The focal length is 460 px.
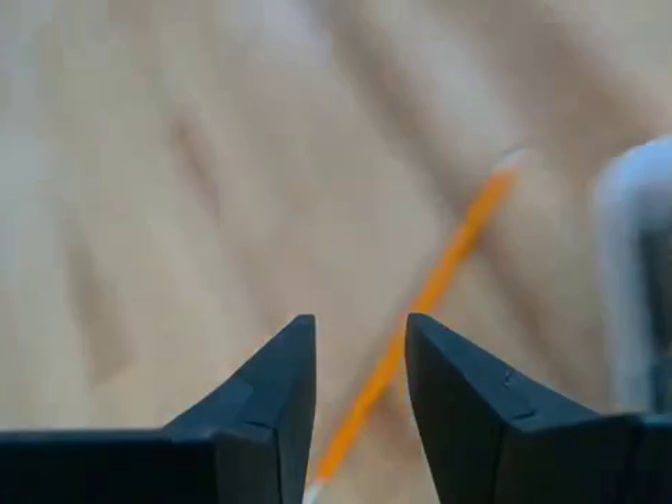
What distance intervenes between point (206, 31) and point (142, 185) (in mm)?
97

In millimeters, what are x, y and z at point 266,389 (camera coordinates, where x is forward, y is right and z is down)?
(68, -11, 21)

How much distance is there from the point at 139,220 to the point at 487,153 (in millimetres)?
189

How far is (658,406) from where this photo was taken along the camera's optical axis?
6.62 inches

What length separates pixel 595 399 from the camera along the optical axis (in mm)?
177

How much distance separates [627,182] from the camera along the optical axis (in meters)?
0.183

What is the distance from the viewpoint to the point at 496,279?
194 millimetres

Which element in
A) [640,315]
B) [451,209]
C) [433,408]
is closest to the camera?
[433,408]

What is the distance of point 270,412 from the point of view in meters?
0.062

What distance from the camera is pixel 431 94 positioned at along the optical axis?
8.39 inches

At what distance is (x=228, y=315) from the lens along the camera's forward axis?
0.755ft

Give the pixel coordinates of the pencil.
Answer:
[424, 305]

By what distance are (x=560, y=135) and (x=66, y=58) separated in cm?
30.3

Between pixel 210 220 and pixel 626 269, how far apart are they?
0.191 meters

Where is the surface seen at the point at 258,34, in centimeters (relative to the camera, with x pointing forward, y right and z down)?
(24.8, -4.3, -12.0)

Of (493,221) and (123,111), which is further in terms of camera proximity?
(123,111)

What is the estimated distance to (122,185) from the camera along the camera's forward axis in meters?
0.263

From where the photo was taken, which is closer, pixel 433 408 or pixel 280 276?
pixel 433 408
